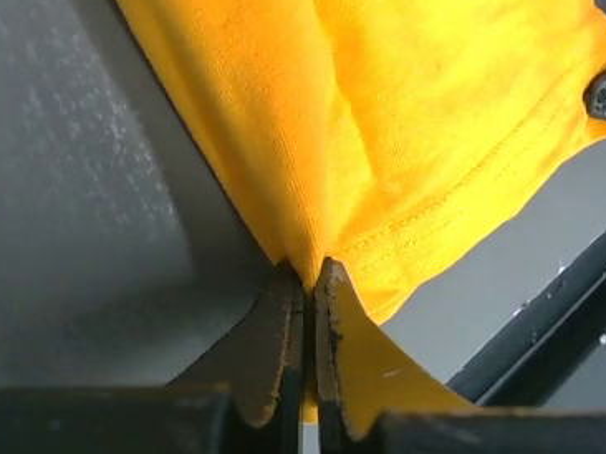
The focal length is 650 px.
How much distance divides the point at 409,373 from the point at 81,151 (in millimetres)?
73

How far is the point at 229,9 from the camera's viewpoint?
0.389 ft

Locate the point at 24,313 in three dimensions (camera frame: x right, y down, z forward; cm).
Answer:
(-5.1, 1.6, 11.9)

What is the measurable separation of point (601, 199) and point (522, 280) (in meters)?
0.051

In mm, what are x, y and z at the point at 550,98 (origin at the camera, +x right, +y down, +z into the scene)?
(72, -37, 186)

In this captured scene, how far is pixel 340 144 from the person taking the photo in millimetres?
143

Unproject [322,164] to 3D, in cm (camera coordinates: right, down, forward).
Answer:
(0.4, -1.3, 13.5)

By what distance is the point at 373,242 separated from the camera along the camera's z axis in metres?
0.152

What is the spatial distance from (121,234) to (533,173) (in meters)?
0.120

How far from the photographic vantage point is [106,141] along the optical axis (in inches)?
4.80

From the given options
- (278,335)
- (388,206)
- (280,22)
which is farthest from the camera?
(388,206)

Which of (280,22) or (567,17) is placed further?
(567,17)

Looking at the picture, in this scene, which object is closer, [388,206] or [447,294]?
[388,206]

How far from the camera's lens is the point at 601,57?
0.645 feet

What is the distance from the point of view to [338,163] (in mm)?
143

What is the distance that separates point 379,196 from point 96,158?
0.065 m

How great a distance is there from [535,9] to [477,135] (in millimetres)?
42

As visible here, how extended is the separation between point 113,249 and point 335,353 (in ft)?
0.184

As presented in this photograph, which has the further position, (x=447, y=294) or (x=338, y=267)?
(x=447, y=294)

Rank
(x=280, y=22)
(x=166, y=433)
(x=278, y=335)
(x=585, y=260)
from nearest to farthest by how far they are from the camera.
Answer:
(x=166, y=433) → (x=278, y=335) → (x=280, y=22) → (x=585, y=260)

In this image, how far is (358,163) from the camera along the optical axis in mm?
147

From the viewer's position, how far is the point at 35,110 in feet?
0.371

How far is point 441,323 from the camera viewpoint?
0.191m
